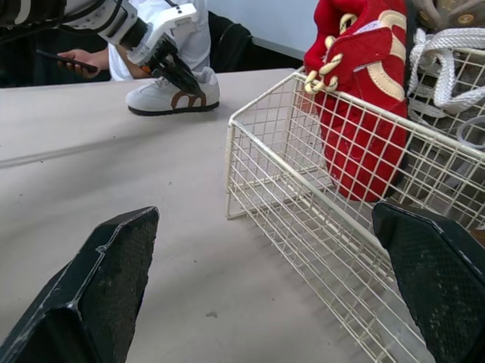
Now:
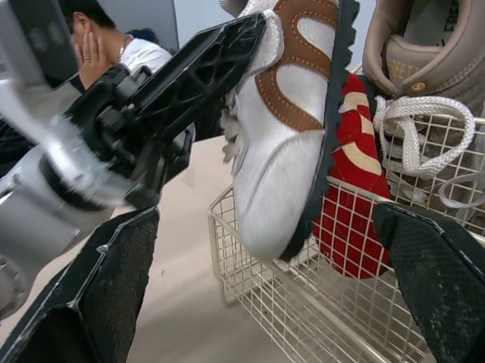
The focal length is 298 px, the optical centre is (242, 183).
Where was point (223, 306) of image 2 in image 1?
[225, 219]
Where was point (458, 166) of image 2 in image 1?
[482, 107]
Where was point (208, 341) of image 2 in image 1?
[211, 243]
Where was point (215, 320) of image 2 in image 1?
[219, 228]
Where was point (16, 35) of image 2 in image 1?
out of view
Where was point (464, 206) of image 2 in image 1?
[478, 146]
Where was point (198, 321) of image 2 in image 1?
[202, 226]
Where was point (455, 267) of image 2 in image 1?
on the gripper
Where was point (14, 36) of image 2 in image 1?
out of view
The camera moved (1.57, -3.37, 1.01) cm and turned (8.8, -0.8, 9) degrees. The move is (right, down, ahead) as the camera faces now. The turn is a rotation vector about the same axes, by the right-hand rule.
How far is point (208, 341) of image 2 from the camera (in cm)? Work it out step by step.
Same point in image 1: (211, 243)
Lens distortion: small
Without the rotation = (211, 243) rotated by (-8.8, 0.8, -9) degrees = (228, 296)
Shift in y = 296 - 341 = -45 px
Pixels from centre = 296 - 183 = 113 px
Depth = (focal length · move down - pixels from centre · move ahead) / shift = (298 · (-3.37) - 113 · 1.01) / (-45) = (-1004.26 - 114.13) / (-45) = -1118.39 / (-45) = 24.9 cm
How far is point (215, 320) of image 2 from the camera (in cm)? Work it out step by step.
Same point in image 1: (219, 228)
Lens distortion: small
Without the rotation = (219, 228) rotated by (-8.8, 0.8, -9) degrees = (234, 279)
Shift in y = 279 - 320 = -41 px
Pixels from centre = 279 - 183 = 96 px
Depth = (focal length · move down - pixels from centre · move ahead) / shift = (298 · (-3.37) - 96 · 1.01) / (-41) = (-1004.26 - 96.96) / (-41) = -1101.22 / (-41) = 26.9 cm
